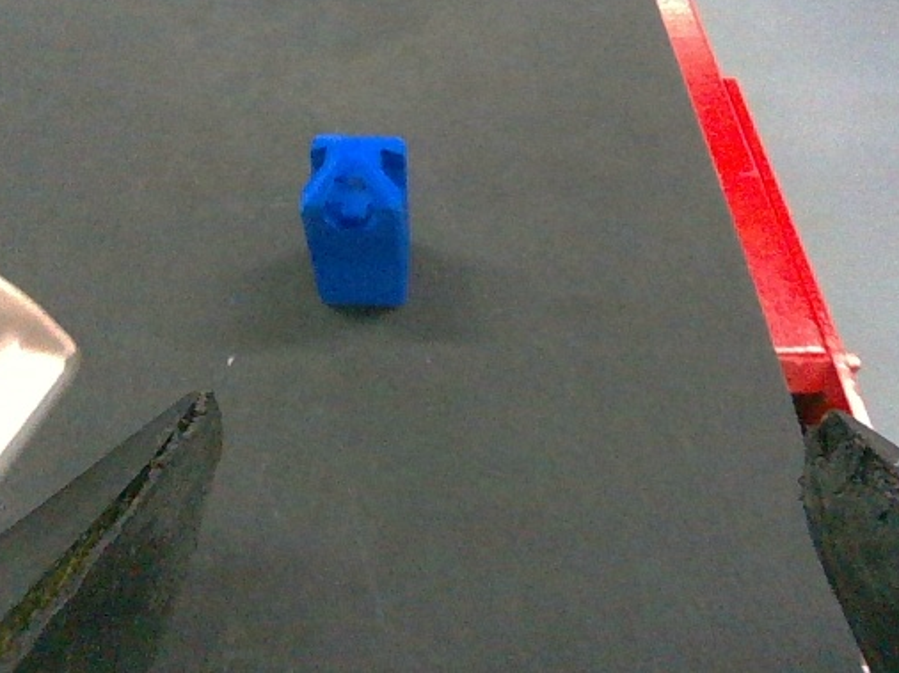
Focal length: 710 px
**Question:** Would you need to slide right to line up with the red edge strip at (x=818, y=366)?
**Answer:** yes

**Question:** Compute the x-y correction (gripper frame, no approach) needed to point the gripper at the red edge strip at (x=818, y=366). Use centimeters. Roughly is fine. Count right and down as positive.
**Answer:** [17, 16]

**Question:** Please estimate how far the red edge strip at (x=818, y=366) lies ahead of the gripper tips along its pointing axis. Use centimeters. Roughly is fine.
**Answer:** 21

